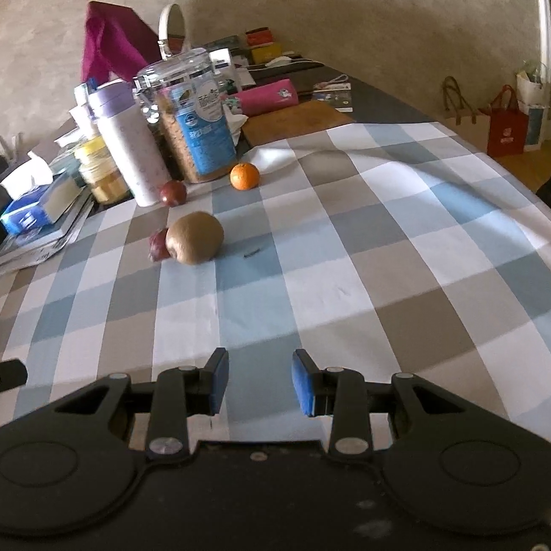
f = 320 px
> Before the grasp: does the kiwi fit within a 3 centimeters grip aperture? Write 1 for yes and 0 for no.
0
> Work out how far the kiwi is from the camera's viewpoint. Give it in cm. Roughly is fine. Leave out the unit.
30
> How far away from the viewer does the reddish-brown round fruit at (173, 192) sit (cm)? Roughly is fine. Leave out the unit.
40
